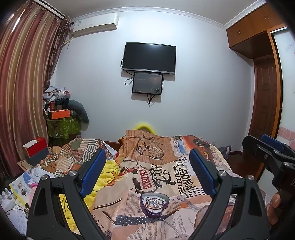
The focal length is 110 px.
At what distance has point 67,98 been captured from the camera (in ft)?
4.194

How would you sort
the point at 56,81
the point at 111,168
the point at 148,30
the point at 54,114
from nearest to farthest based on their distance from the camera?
1. the point at 111,168
2. the point at 54,114
3. the point at 148,30
4. the point at 56,81

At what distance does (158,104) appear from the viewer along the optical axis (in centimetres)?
161.1

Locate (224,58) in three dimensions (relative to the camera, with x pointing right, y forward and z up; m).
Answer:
(1.341, 1.428, 1.067)

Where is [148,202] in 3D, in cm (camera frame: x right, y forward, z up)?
(0.4, 30.9, -28.1)

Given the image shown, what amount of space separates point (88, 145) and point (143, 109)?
909mm

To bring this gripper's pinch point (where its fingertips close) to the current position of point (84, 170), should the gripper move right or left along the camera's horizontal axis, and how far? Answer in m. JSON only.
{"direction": "left", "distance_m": 0.055}

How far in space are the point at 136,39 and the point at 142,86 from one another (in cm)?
77.7

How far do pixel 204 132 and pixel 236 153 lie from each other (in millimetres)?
1073

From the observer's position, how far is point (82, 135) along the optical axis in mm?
1716

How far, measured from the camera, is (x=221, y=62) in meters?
1.449

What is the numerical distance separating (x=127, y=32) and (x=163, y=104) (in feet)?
4.265

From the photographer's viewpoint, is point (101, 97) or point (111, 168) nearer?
point (111, 168)

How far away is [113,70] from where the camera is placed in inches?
59.61

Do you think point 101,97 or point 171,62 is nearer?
point 171,62

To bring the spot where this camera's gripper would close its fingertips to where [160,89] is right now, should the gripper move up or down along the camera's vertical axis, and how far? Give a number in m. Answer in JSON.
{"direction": "up", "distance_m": 0.438}

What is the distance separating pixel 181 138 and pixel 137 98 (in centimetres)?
87.3

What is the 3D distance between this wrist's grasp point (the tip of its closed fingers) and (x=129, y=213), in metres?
0.310

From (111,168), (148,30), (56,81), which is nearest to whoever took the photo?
(111,168)

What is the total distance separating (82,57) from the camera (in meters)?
1.459

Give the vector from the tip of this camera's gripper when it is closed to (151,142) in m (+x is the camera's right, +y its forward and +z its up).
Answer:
(0.028, 0.712, -0.145)

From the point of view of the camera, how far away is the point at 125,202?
30.8 centimetres

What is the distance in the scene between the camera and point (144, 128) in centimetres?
165.6

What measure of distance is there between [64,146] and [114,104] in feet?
3.071

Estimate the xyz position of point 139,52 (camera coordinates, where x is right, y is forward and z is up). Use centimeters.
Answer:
(-12.4, 139.5, 92.5)

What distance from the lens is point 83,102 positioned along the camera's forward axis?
1604 mm

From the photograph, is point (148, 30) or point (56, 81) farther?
point (56, 81)
